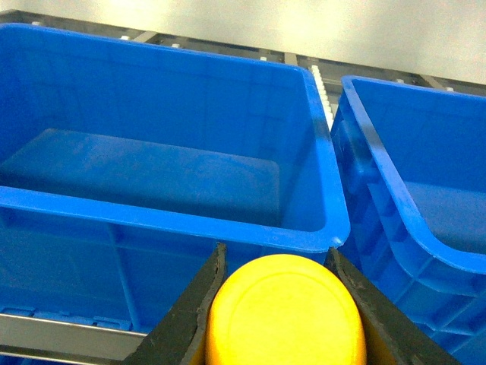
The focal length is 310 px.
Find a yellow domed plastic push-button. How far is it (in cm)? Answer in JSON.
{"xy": [282, 311], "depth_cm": 7.0}
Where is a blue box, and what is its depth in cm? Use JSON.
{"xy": [411, 142], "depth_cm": 47.3}
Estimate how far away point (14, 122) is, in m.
0.442
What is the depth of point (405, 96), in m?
0.429
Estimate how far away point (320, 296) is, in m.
0.072
